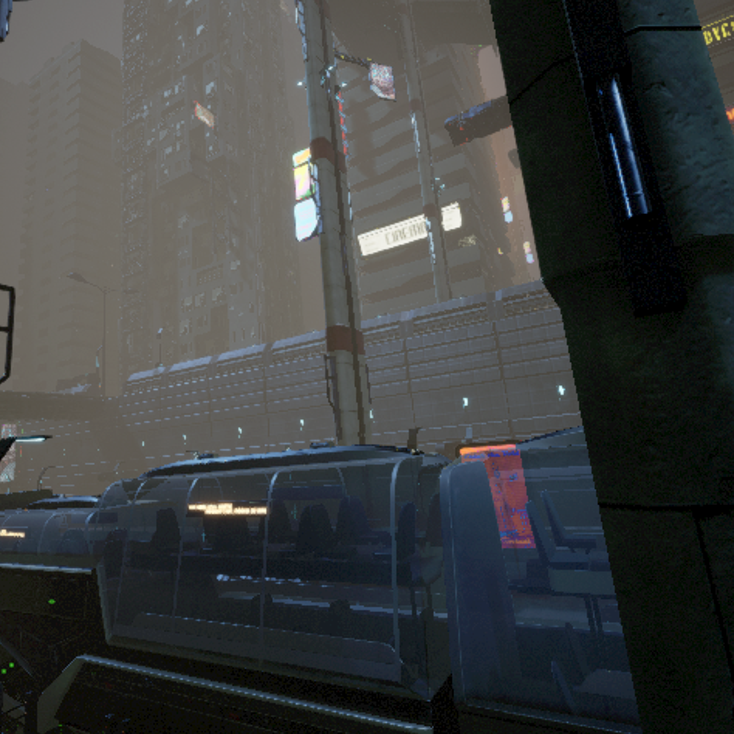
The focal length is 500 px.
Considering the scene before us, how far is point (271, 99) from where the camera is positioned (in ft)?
225

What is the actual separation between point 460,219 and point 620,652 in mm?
40715

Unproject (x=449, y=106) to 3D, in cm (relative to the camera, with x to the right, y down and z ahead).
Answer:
(776, -2488, 4610)

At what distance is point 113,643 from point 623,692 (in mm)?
7999

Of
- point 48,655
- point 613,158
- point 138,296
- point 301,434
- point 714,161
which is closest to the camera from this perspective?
point 613,158

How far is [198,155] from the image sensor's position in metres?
64.0

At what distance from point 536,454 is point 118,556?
23.7 m

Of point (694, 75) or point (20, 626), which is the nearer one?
point (694, 75)

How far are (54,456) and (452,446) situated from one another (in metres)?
43.7

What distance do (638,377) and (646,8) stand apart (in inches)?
58.5

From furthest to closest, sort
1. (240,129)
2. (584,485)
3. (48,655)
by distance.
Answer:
(240,129) > (584,485) > (48,655)

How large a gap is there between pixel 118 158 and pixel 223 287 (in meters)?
31.6

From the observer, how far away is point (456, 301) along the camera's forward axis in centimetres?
3293

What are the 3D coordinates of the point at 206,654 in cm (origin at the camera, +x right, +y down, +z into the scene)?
(-278, 490, 868)

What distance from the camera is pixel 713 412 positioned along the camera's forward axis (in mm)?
1813

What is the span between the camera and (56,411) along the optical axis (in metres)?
43.1

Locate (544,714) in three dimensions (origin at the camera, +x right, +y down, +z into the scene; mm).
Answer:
(1892, 3730, 5732)

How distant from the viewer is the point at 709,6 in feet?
116

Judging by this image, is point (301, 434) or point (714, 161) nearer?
point (714, 161)

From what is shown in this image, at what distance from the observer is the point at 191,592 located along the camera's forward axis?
452 inches

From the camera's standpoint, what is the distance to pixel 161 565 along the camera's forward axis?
348 inches

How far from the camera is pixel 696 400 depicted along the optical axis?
6.03ft

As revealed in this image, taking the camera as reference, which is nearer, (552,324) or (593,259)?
(593,259)
